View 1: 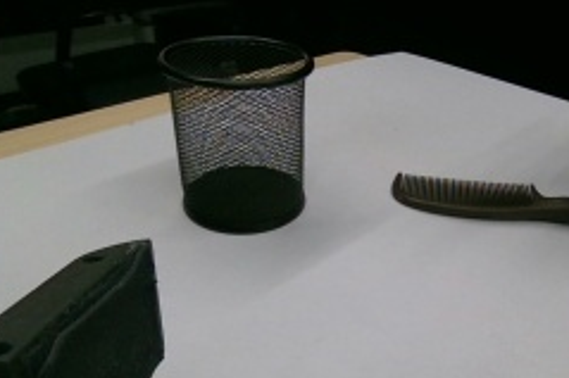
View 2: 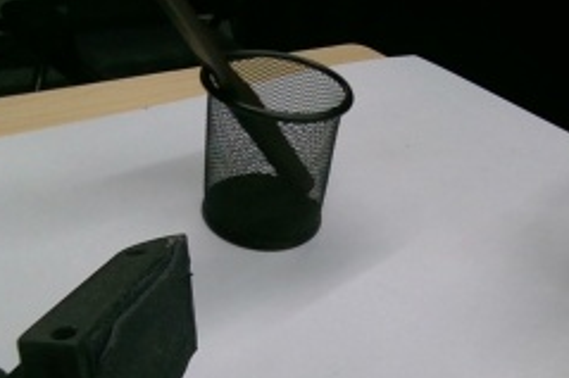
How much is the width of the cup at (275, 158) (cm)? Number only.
7.6

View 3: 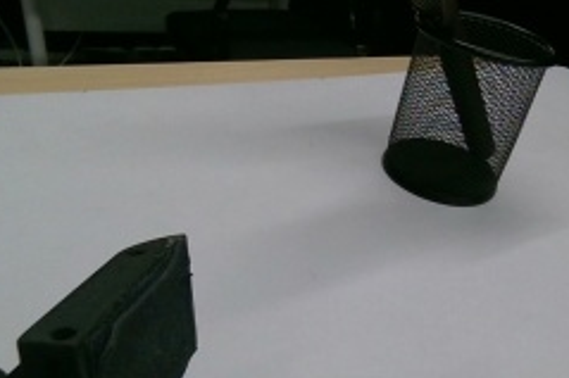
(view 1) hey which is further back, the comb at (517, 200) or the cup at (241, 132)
comb

